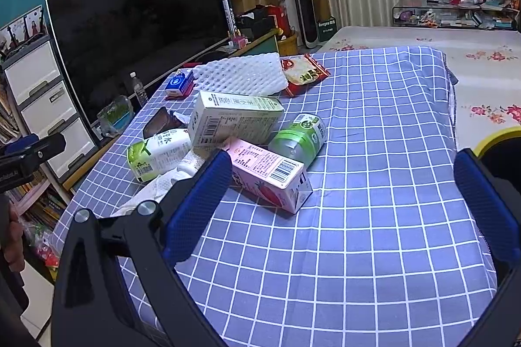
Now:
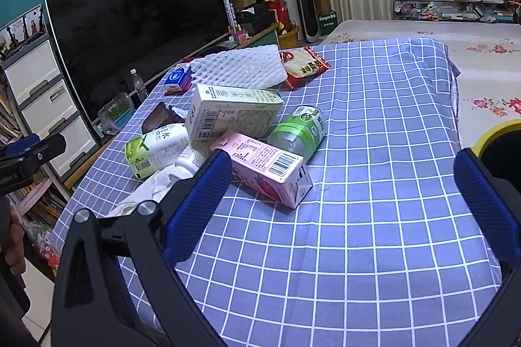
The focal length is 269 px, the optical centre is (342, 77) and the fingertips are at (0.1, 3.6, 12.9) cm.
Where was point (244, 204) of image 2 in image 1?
[245, 209]
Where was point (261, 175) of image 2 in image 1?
[262, 181]
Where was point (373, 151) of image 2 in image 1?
[372, 158]
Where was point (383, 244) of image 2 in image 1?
[381, 248]
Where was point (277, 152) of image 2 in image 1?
[278, 158]
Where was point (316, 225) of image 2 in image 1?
[315, 230]
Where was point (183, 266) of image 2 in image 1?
[184, 268]
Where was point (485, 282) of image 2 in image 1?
[480, 286]
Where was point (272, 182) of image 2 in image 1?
[273, 188]
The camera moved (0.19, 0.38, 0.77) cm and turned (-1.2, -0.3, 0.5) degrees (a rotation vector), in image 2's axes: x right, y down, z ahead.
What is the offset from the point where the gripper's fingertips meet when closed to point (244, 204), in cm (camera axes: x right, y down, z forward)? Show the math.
In image 1: (245, 209)
Lens distortion: too large to triangulate
Estimated depth ≈ 26.3 cm
Right of the camera ≈ -11.0 cm
Down from the camera ≈ 14.3 cm
From the fingertips = (right, down, depth) − fingertips = (-11.0, 14.3, 26.3) − (0.1, 3.6, 12.9) = (-11.1, 10.7, 13.4) cm
Between the fingers? no
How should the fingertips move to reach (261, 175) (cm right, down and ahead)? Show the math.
In image 1: (262, 181)
Lens distortion: too large to triangulate
Estimated depth ≈ 24.7 cm
Right of the camera ≈ -8.1 cm
Down from the camera ≈ 9.8 cm
From the fingertips = (right, down, depth) − fingertips = (-8.1, 9.8, 24.7) − (0.1, 3.6, 12.9) = (-8.2, 6.2, 11.8) cm
Between the fingers? no
